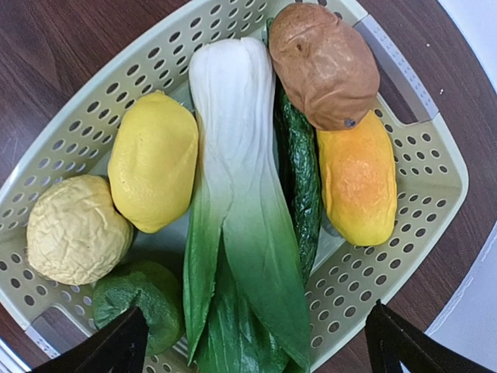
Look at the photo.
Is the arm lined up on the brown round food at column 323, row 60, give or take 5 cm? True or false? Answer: false
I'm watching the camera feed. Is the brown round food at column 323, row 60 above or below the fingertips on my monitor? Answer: above
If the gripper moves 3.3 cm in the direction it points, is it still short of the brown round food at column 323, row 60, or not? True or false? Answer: true
